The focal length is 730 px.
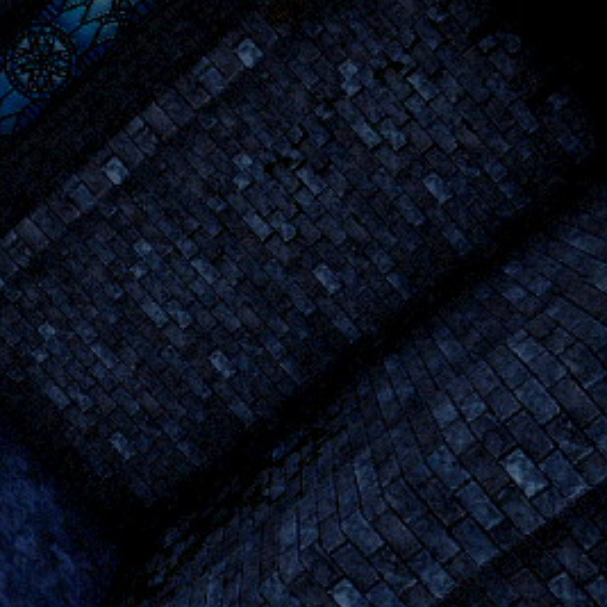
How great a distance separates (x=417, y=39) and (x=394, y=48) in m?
0.25

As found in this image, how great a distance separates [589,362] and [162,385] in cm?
494

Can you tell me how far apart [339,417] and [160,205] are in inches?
116

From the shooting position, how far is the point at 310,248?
320 inches

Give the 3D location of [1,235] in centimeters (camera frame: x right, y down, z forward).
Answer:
(-356, -83, 816)

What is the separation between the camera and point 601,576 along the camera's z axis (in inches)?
227

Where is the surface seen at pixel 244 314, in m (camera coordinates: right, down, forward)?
(-0.70, 0.07, 8.29)

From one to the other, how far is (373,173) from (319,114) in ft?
2.88

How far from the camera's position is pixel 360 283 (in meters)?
8.24

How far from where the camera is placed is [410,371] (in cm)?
735

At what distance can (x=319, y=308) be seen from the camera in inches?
327

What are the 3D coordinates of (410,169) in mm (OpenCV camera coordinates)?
(1127, -1509, 7915)

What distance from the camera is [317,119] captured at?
774cm

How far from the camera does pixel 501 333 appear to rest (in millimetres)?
6659

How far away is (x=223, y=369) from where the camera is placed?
8.46m

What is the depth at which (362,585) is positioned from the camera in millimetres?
5418
